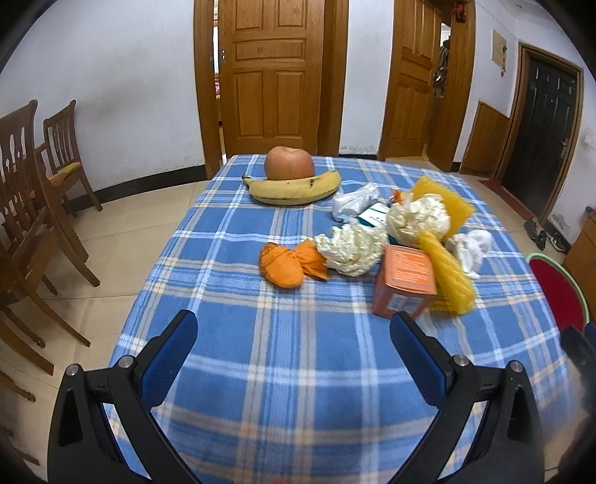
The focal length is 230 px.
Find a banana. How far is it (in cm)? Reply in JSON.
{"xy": [303, 190], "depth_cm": 29.4}
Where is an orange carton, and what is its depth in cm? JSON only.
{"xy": [404, 286], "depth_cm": 16.1}
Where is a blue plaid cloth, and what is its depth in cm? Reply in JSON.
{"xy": [294, 385], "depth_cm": 14.7}
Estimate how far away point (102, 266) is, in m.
0.934
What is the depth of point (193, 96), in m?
1.119
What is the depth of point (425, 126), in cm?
194.9
